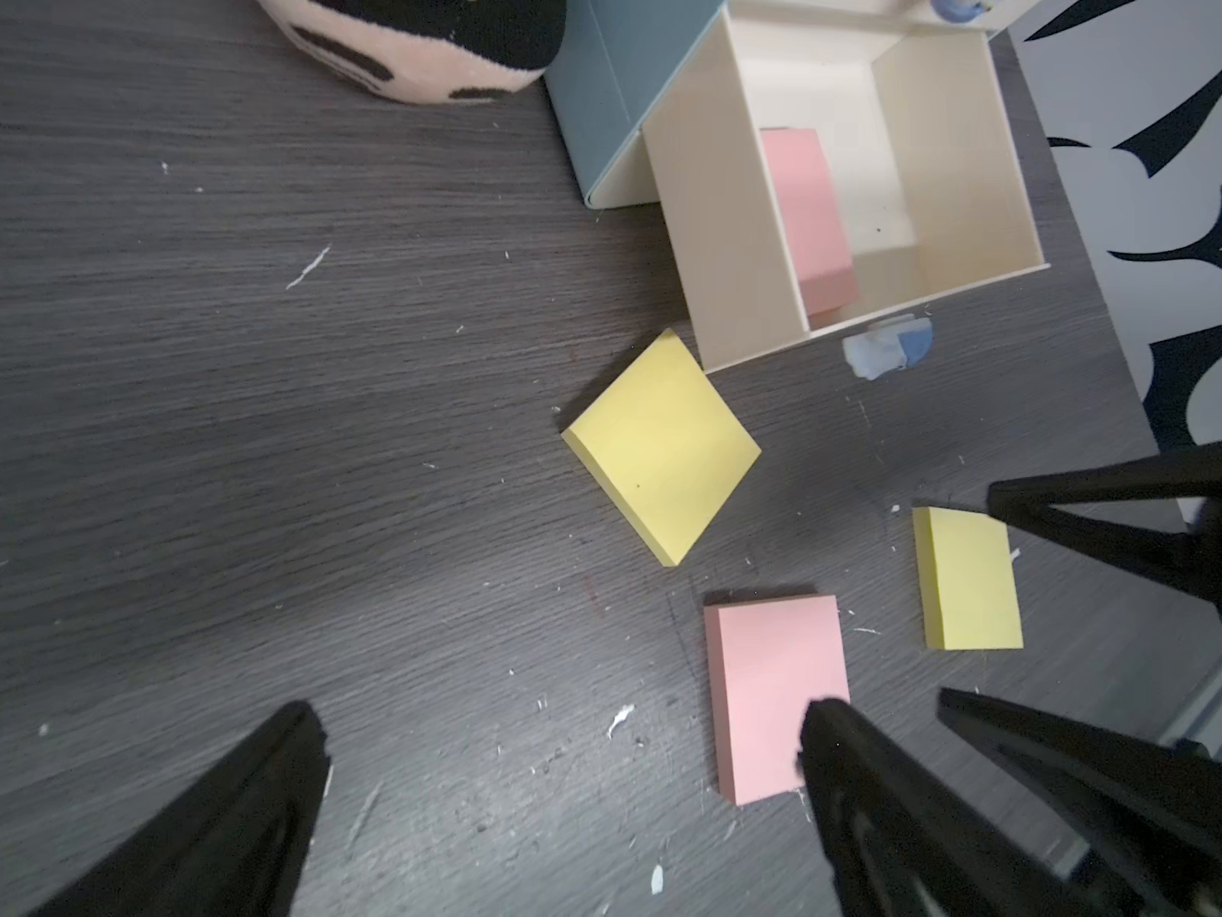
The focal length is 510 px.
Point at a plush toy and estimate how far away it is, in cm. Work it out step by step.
Position in the image: (421, 49)
Endpoints: (305, 51), (556, 51)
Size in the image = 556 − 305 = 251 px
True size ≈ 9.3 cm
Depth = focal length × true size ÷ size in the image = 510 × 9.3 ÷ 251 = 18.9 cm
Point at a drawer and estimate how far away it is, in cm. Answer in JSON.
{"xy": [889, 87], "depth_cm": 26.8}
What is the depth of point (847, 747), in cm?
8.4
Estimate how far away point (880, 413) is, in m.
0.324
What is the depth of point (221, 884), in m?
0.074
